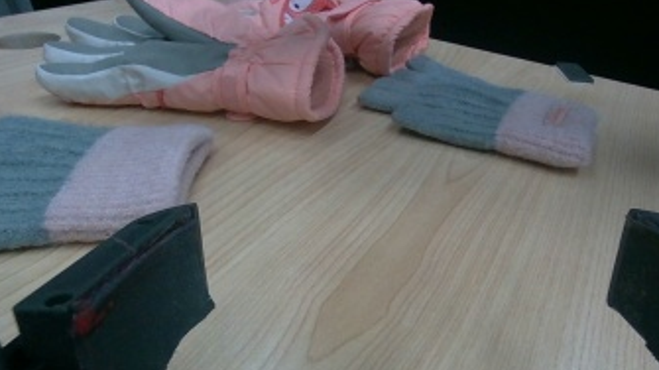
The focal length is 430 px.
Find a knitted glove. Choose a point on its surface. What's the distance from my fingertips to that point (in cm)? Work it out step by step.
Where the fingertips would meet: at (406, 233), depth ~ 11.2 cm
Knitted glove: at (473, 115), depth ~ 27.0 cm
Forward = object depth - fingertip depth = 27.0 - 11.2 = 15.8 cm
Right of the fingertips ~ 5.7 cm
Down from the fingertips ~ -6.6 cm
Total distance = sqrt(forward**2 + right**2 + down**2) = sqrt(15.8**2 + 5.7**2 + (-6.6)**2) = 18.0 cm
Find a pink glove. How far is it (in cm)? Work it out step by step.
Location: (378, 24)
Opposite edges: (131, 3), (428, 40)
Span in the image = sqrt((428 - 131)**2 + (40 - 3)**2) = 299 px
True span ~ 23.5 cm
Distance = focal length * true span / span in the image = 430 * 23.5 / 299 = 33.8 cm
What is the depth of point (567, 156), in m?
0.24
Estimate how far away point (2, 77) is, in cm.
30.2
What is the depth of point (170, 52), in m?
0.27
